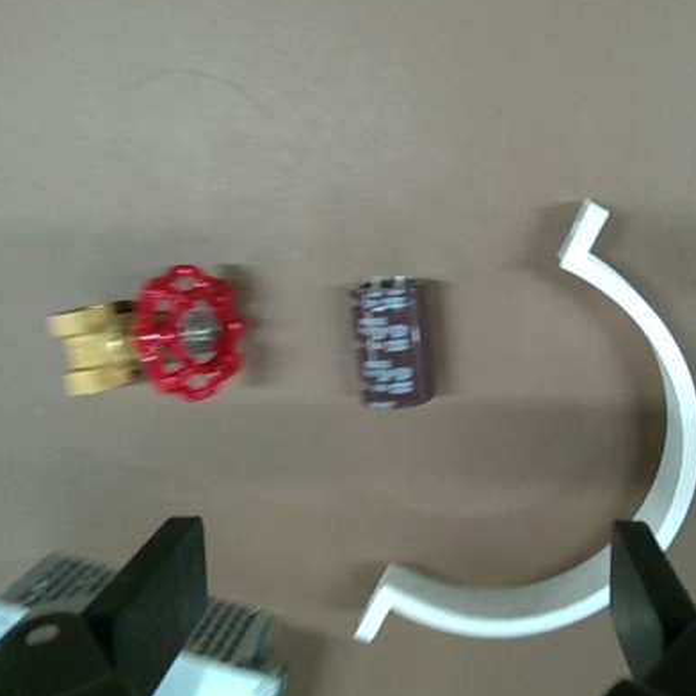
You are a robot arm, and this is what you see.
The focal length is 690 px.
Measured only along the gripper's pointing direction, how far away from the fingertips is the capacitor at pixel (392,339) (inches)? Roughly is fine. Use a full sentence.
The approach-axis offset between the TCP and the capacitor at pixel (392,339) is 4 in.
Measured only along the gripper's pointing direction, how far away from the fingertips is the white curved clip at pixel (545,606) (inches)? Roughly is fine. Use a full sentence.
The approach-axis offset between the TCP and the white curved clip at pixel (545,606) is 4 in.
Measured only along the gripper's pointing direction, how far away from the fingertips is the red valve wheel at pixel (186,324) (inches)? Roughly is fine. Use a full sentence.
The approach-axis offset between the TCP and the red valve wheel at pixel (186,324) is 4 in.
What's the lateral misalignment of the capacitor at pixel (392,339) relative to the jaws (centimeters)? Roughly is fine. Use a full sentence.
In the left-right direction, the capacitor at pixel (392,339) is displaced from the claw by 1 cm left.
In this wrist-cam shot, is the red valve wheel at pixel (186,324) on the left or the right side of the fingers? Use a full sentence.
Aligning the TCP with the red valve wheel at pixel (186,324) requires a shift to the left.
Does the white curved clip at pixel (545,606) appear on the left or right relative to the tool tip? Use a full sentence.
Relative to the end effector, the white curved clip at pixel (545,606) falls on the right.
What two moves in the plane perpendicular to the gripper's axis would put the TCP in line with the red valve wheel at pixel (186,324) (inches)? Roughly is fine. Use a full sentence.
In the tool frame, pointing the fingers straight at the red valve wheel at pixel (186,324) calls for a shift of 3 in left and 2 in up.
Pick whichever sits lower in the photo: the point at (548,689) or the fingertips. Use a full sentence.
In the photo, the point at (548,689) appears lower than the fingertips.
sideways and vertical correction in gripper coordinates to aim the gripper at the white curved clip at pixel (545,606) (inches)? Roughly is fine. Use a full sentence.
The sideways and vertical offset from the gripper's axis to the white curved clip at pixel (545,606) is 2 in right and 3 in down.
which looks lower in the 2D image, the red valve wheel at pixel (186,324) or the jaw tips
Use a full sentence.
The jaw tips are lower in the 2D image.
